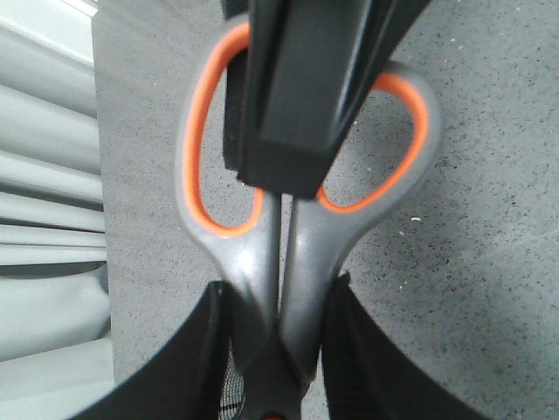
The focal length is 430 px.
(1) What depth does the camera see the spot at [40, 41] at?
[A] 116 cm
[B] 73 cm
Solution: [B] 73 cm
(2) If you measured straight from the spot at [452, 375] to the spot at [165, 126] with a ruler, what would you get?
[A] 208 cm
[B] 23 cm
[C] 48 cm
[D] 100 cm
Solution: [C] 48 cm
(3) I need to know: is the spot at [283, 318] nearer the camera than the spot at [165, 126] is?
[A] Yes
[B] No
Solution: [A] Yes
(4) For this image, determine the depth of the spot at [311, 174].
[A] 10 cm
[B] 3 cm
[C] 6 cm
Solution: [A] 10 cm
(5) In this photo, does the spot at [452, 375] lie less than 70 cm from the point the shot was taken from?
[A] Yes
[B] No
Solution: [A] Yes
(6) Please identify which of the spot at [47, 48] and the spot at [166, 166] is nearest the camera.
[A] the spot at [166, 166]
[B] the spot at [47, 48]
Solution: [A] the spot at [166, 166]
